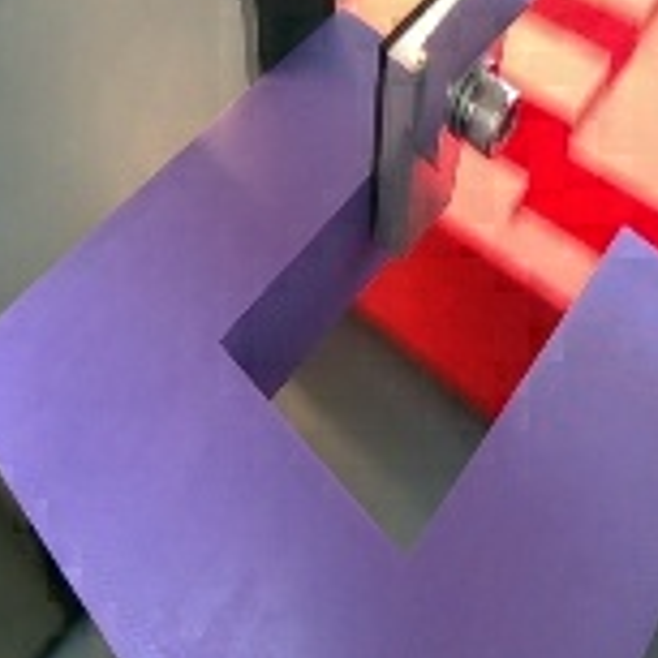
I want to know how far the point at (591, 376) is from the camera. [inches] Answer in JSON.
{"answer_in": 4.5}
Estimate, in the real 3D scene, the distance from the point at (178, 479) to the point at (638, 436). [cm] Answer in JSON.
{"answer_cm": 7.4}
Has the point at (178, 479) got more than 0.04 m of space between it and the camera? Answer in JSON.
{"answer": true}
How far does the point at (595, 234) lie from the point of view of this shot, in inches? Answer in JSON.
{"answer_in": 9.7}
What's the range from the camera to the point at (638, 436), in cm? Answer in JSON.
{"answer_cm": 11.0}
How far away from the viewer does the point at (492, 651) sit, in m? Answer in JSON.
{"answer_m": 0.096}
